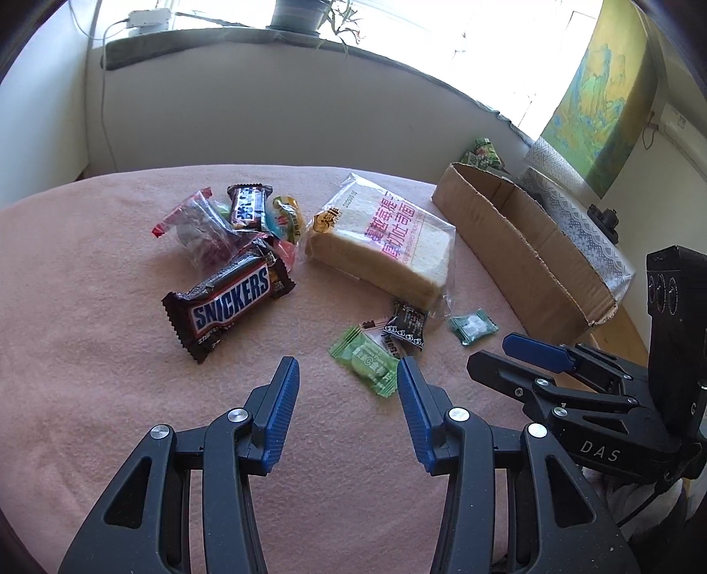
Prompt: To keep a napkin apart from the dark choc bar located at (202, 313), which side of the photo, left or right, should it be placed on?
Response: Right

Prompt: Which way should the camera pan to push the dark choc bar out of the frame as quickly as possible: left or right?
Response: Right

